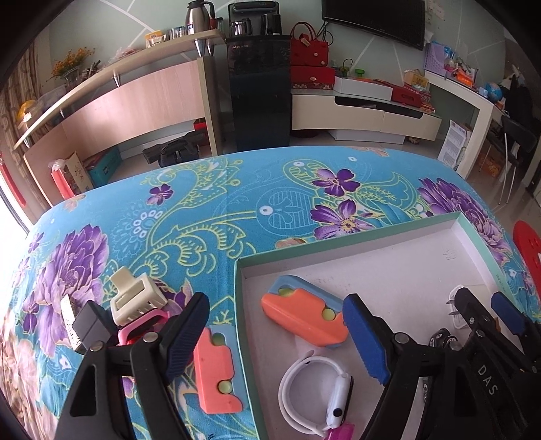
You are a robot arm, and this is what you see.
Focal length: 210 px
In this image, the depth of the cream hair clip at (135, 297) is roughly 144 millimetres.
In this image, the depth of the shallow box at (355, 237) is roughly 179 millimetres.
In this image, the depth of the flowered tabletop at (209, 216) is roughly 232 millimetres.
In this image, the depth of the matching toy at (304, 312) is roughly 143 millimetres.
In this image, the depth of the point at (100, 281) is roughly 178 millimetres.
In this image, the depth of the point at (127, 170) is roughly 1151 millimetres.
